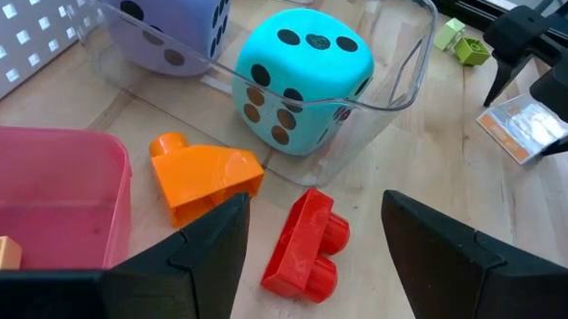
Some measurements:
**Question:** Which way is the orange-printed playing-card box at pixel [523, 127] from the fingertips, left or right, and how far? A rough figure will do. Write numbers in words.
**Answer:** Right ten inches

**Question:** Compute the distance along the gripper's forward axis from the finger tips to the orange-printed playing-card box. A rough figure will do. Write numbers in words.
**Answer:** Nine inches

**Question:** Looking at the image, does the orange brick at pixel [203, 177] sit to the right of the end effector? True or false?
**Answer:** False

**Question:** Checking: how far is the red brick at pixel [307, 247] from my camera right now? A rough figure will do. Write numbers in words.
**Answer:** Seven inches

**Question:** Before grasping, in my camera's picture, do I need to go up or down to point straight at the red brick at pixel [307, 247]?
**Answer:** Down

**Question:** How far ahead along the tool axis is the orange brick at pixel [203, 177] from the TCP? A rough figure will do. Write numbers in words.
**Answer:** Three inches

